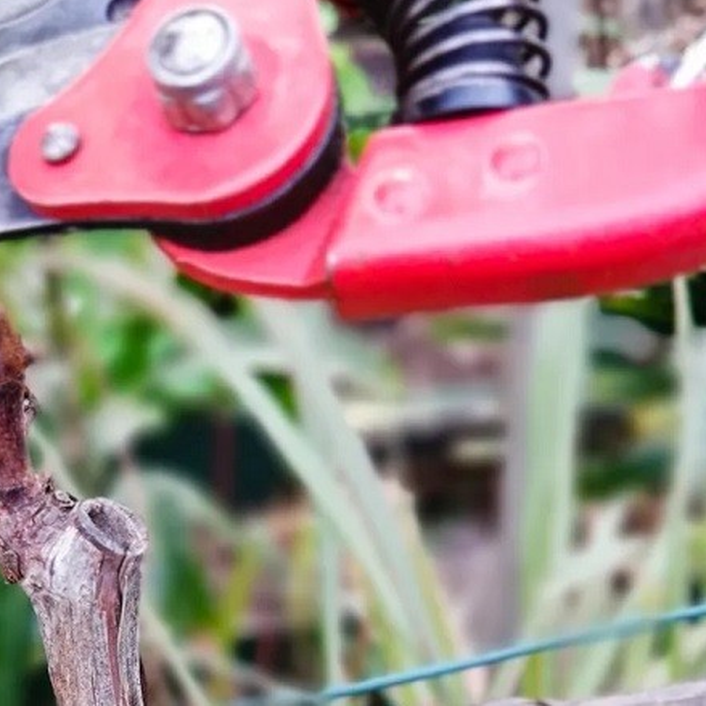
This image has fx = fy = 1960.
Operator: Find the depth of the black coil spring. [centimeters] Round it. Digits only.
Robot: 25
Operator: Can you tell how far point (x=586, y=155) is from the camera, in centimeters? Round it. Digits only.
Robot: 23
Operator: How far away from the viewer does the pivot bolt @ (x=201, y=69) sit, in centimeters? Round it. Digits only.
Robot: 24
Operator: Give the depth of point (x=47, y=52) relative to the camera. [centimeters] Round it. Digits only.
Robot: 26
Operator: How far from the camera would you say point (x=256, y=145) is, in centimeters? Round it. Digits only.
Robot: 24
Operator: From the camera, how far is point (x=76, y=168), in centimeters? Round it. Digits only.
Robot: 24
